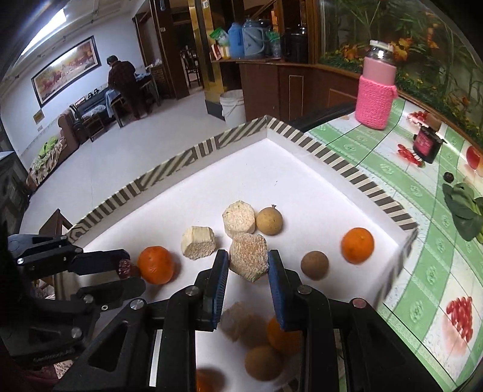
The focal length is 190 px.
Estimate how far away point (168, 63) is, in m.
2.37
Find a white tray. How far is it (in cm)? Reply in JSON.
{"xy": [302, 193], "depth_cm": 18.8}
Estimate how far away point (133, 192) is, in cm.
17.4
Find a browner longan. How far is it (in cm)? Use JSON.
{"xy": [314, 265], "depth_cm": 12.6}
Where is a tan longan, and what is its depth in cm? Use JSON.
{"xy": [269, 221], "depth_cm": 15.1}
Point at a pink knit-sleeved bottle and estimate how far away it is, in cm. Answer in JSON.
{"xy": [376, 96], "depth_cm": 23.4}
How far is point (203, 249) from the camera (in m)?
0.15
